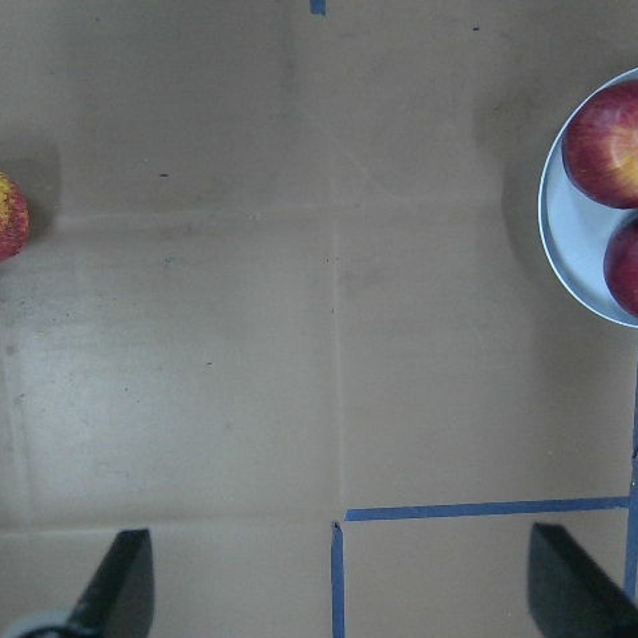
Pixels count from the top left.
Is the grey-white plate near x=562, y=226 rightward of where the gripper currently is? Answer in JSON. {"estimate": true}
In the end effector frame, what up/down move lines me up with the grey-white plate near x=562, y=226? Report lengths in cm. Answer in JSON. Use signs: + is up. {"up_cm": 9.2}
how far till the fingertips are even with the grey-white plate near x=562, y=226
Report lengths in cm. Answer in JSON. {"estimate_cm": 29.2}
